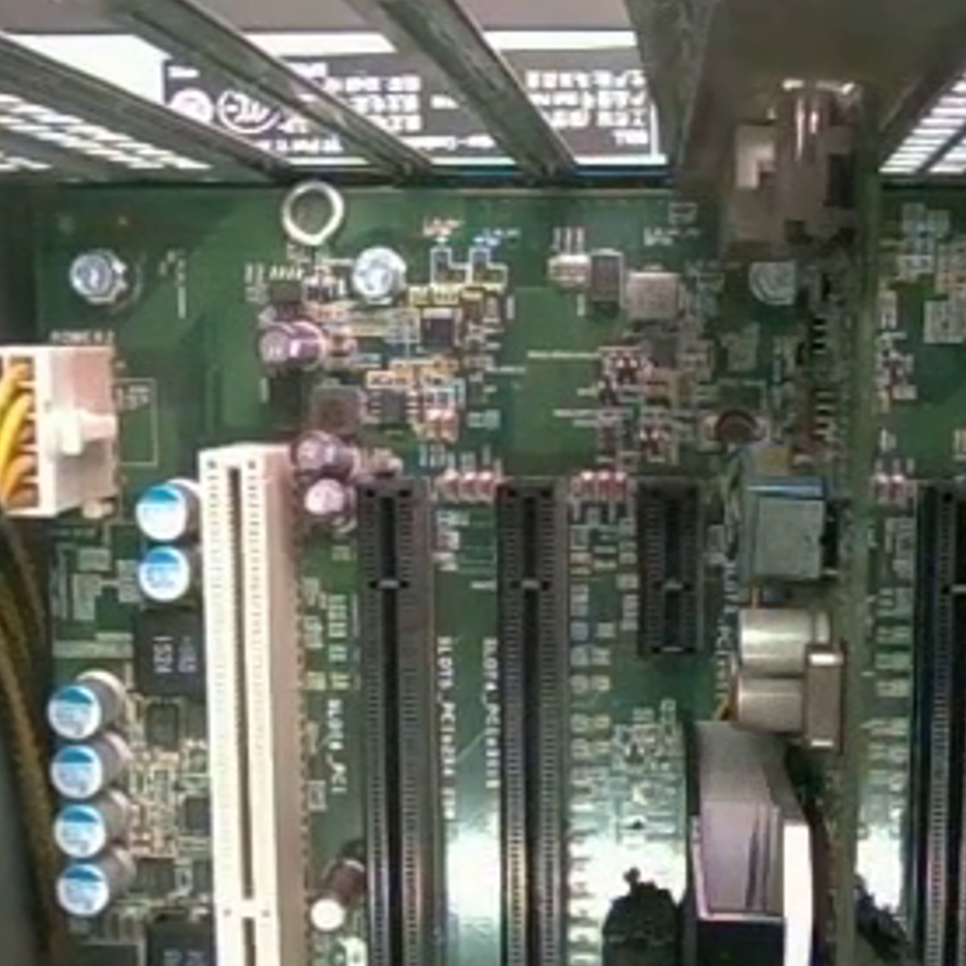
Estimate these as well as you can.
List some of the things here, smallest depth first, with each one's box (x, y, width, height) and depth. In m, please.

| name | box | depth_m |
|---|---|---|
| blue silver capacitor | [133, 480, 67, 62] | 0.199 |
| black expansion slot | [634, 480, 73, 178] | 0.200 |
| blue silver capacitor | [136, 546, 60, 60] | 0.200 |
| blue silver capacitor | [46, 668, 80, 74] | 0.202 |
| blue silver capacitor | [49, 732, 81, 70] | 0.203 |

